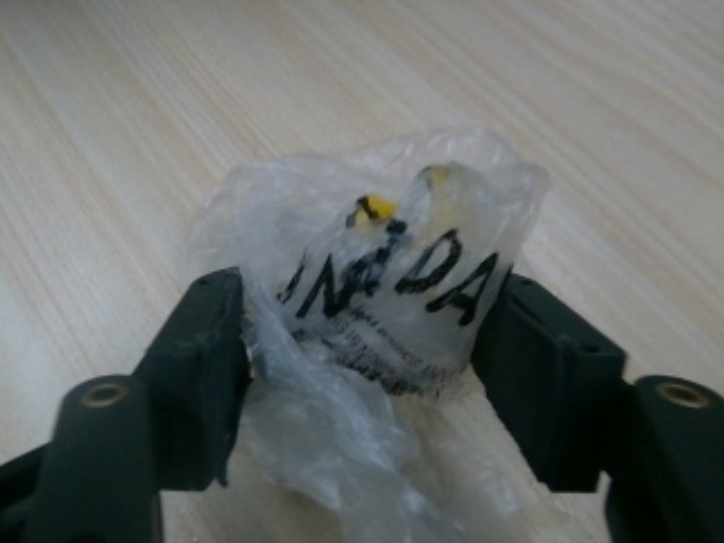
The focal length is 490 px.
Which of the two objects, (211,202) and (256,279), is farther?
(211,202)

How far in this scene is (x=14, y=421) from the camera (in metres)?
0.11

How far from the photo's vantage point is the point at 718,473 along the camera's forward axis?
0.182 feet

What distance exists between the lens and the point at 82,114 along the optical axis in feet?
0.47

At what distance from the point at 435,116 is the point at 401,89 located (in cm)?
1.5

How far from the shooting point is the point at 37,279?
123 mm

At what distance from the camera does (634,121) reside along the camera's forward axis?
165 mm

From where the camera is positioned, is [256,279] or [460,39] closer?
[256,279]

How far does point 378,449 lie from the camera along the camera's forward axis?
0.284 feet

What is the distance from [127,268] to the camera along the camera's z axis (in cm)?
12.7

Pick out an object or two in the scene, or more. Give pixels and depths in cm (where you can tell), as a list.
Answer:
- wooden table [7, 136]: 13.8 cm
- crumpled clear plastic wrapper [381, 281]

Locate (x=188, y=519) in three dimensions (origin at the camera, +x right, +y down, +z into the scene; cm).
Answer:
(-3.8, 5.5, 10.5)

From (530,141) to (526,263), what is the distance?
0.04 meters

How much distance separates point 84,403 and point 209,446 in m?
0.02

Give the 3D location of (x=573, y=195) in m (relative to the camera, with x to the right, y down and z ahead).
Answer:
(0.062, -0.022, 0.151)

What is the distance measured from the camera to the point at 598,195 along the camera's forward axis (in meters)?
0.15

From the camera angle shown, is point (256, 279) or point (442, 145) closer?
point (256, 279)

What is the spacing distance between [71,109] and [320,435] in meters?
0.13
